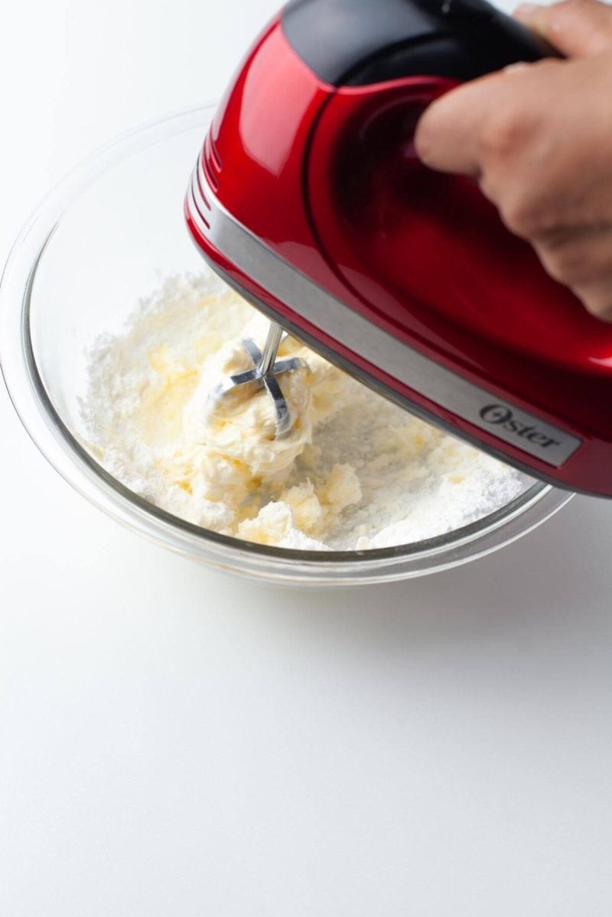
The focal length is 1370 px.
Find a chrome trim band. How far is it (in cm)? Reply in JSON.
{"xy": [372, 335], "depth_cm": 47.7}
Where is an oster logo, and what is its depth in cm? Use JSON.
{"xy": [516, 426], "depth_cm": 49.1}
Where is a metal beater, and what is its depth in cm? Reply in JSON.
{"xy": [265, 377], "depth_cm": 57.2}
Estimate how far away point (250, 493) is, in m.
0.59
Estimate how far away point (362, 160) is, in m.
0.44
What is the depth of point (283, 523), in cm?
56.1
